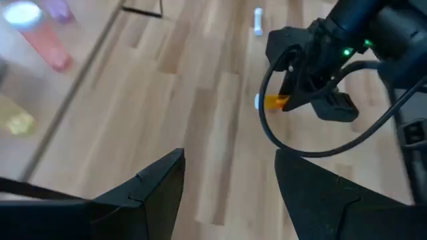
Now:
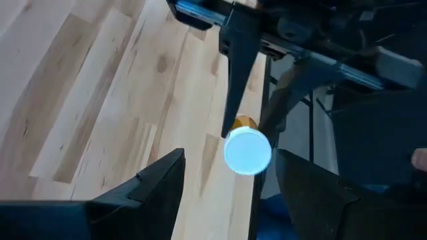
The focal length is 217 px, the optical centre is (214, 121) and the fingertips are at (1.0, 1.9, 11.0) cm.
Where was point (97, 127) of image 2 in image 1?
[233, 173]
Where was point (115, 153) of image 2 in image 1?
[252, 196]
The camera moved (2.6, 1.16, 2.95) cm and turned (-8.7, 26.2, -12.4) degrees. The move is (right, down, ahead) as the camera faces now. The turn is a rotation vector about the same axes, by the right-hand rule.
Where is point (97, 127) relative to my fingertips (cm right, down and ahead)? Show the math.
Match in image 1: (233, 173)
Lens distortion: small, but the shift is too small to rely on once the turn is undone
Depth by eye ≈ 30.7 cm
Right of the camera ≈ -16.8 cm
Down from the camera ≈ 0.8 cm
Offset = (right, down, depth) - fingertips = (-16.8, 0.8, 30.7) - (1.0, 1.9, 11.0) = (-17.8, -1.1, 19.7) cm
Between the fingers? no
